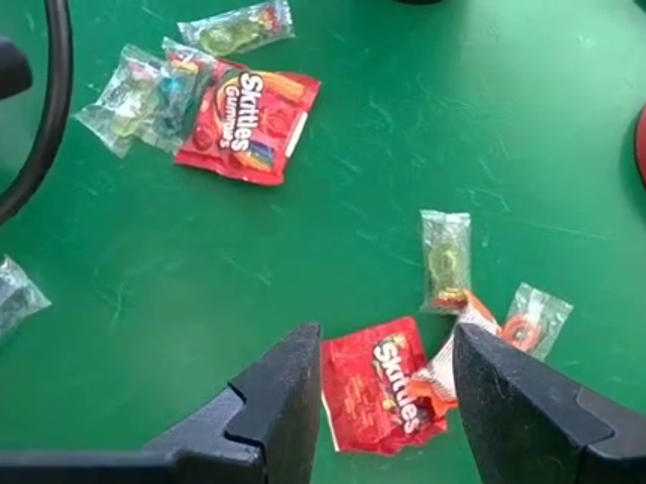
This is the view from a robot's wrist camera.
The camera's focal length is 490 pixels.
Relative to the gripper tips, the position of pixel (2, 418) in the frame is lower.
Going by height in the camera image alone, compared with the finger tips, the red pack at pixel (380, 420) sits lower.
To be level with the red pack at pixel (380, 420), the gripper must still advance 16 cm.
